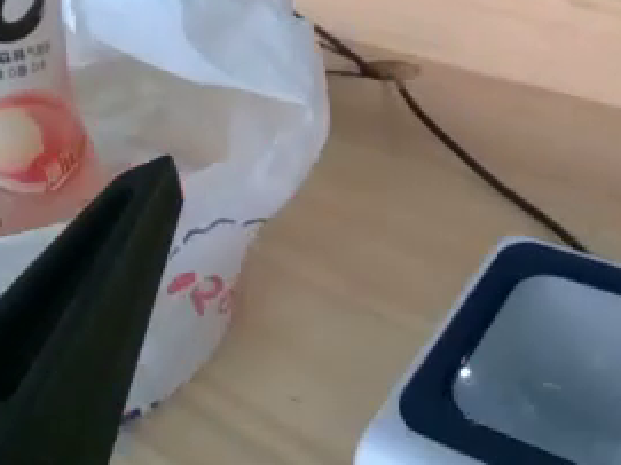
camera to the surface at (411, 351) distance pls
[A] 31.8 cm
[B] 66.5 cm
A
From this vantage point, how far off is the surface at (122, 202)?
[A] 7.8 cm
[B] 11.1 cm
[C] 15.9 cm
B
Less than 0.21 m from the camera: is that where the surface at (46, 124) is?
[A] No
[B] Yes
A
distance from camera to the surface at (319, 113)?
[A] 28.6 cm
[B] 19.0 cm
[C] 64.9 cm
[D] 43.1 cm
A
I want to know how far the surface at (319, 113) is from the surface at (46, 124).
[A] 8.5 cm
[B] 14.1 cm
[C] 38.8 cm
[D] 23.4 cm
B
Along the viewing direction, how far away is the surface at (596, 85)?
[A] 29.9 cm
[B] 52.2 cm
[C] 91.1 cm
B
